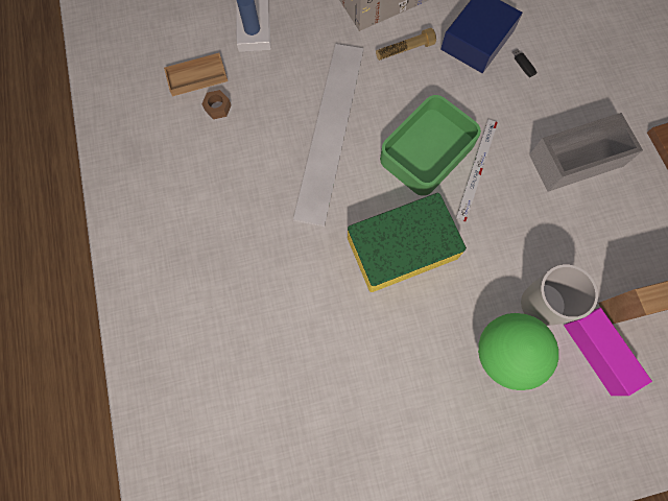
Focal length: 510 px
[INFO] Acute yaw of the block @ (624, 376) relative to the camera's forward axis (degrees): 26°
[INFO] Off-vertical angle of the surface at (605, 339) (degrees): 90°
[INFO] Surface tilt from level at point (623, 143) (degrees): 90°
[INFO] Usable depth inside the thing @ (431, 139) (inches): 1 in
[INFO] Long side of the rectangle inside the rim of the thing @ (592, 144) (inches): 3 in
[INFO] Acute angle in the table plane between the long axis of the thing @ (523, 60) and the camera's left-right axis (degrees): 62°
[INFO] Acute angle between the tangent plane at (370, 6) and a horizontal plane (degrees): 90°
